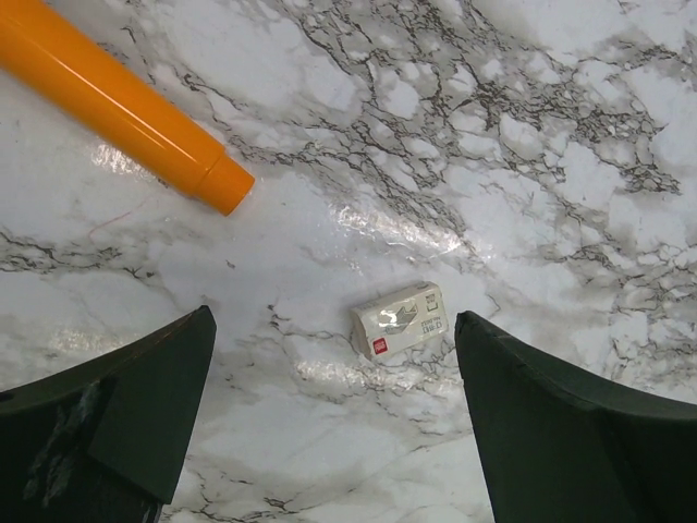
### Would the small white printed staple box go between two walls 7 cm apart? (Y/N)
Y

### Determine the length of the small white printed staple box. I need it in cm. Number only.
5.6

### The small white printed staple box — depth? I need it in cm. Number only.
25.5

